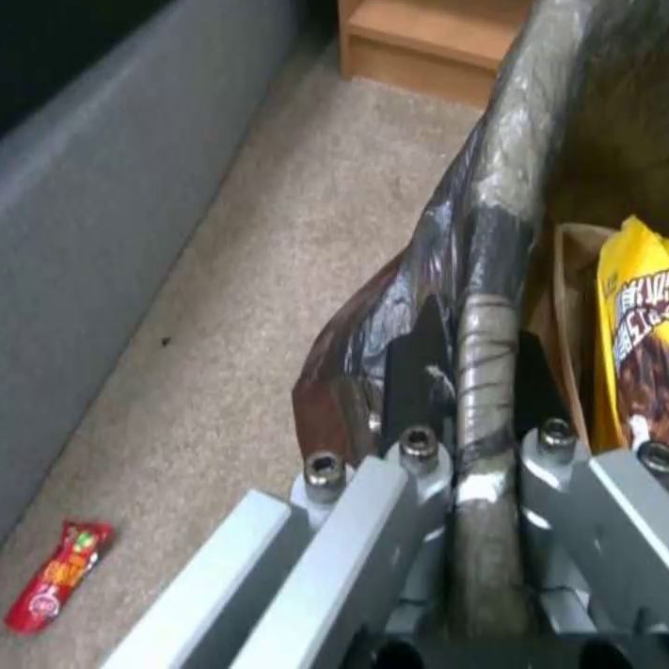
[request] The red wrapper at (38,606) less wide than 3 inches? (yes/no)
[reply] Yes.
[request] checking depth order, the yellow snack wrapper at (643,390) or the red wrapper at (38,606) nearer the camera? Tell me briefly.
[reply] The yellow snack wrapper, it seems.
